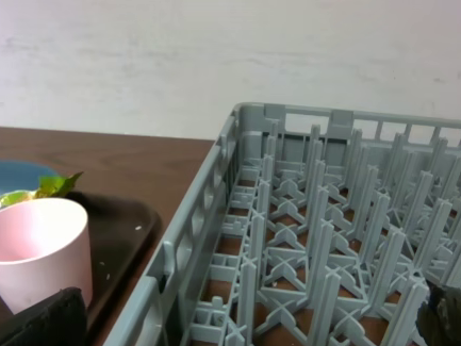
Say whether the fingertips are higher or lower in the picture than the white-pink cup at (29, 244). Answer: Lower.
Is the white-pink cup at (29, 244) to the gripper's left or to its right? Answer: Left.
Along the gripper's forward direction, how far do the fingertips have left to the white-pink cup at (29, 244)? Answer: 0.158 m.
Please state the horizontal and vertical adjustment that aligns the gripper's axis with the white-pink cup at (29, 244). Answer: Left 0.177 m, down 0.082 m.
